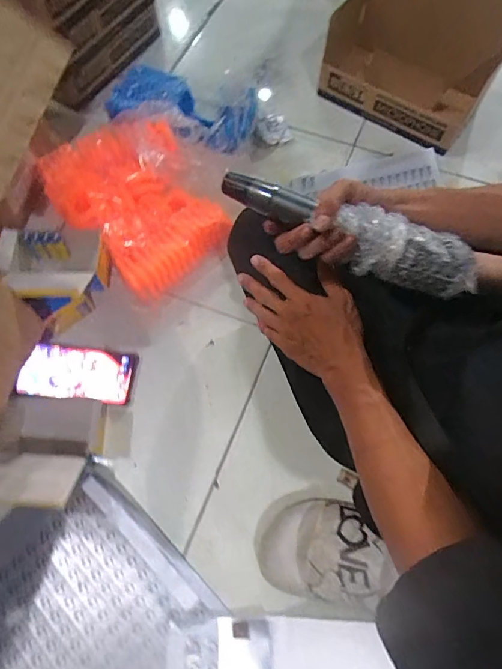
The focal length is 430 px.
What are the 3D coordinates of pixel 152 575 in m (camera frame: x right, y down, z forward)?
(-0.118, 0.290, 0.515)

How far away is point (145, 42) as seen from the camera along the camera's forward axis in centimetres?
88.3

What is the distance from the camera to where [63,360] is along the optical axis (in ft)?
1.986

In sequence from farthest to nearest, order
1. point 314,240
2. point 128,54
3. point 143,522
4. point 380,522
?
point 128,54 → point 143,522 → point 314,240 → point 380,522

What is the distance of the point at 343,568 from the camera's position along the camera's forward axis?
452 millimetres

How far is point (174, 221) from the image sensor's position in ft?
2.115

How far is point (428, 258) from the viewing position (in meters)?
0.403

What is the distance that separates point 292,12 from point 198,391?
0.903 m

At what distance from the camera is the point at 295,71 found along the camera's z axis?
856mm

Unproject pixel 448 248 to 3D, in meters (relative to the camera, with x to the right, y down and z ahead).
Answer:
(0.185, -0.081, 0.400)

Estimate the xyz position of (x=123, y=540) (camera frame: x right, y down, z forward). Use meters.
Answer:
(-0.158, 0.255, 0.529)

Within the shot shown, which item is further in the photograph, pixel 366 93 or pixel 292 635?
pixel 366 93

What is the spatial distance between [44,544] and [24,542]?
0.024 meters

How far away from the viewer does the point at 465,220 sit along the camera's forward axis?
0.411 metres

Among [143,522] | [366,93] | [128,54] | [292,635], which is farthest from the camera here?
[128,54]

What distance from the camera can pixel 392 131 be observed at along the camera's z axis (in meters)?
0.766

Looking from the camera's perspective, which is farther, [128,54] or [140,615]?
[128,54]

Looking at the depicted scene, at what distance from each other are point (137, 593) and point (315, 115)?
81.2 centimetres

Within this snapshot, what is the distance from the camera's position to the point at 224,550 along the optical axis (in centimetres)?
52.7

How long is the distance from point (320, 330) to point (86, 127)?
616 millimetres

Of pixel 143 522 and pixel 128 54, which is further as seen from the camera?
pixel 128 54

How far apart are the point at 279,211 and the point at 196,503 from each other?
0.379 meters

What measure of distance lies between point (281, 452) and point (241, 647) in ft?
0.719
